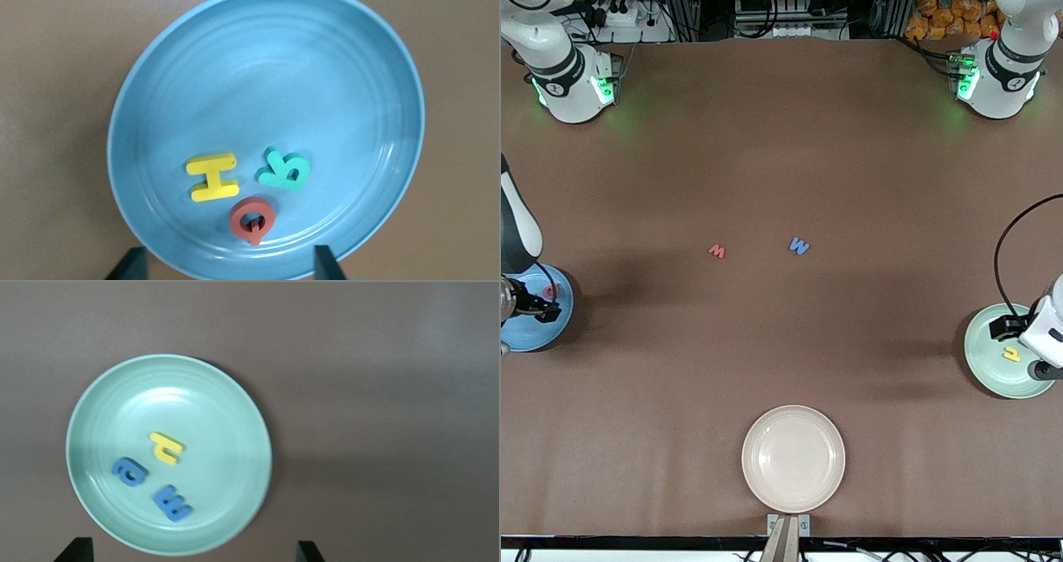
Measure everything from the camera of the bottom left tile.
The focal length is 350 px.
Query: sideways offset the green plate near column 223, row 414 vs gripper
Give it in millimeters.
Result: Best guess: 16 mm to the right.
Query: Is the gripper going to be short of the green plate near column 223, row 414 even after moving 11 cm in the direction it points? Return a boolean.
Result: True
